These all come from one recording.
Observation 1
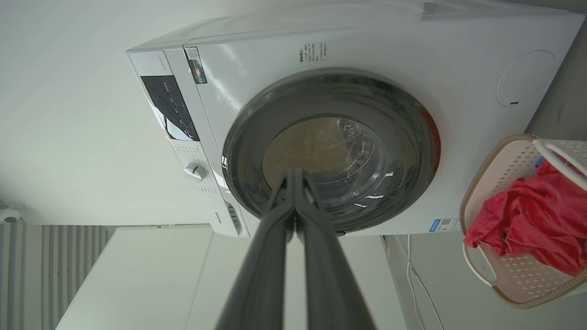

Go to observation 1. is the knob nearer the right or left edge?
left
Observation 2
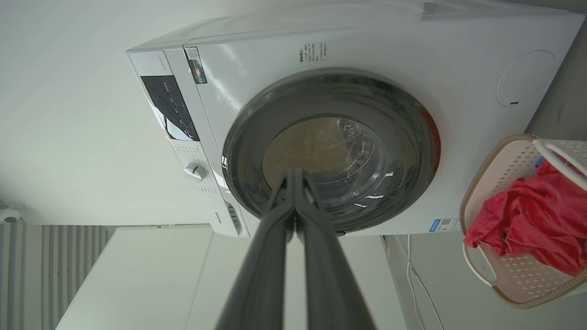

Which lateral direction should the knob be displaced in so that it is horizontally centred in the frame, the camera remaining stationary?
right
